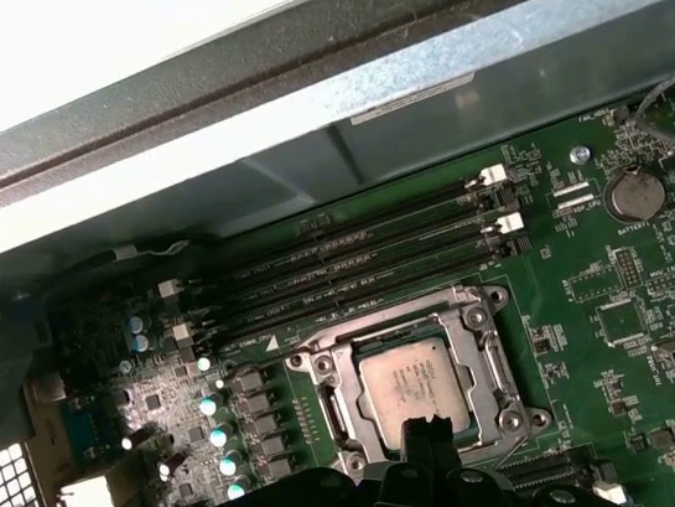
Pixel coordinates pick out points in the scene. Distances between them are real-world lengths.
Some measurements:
direct distance the spot at pixel x=579, y=22–the spot at pixel x=616, y=388: 18.4 cm
point-to-point distance the spot at pixel x=569, y=469–the spot at pixel x=53, y=288: 22.0 cm
the spot at pixel x=377, y=404 ↔ the spot at pixel x=342, y=24 distance: 17.3 cm
sensor-to-spot at pixel x=616, y=388 distance: 20.6 cm
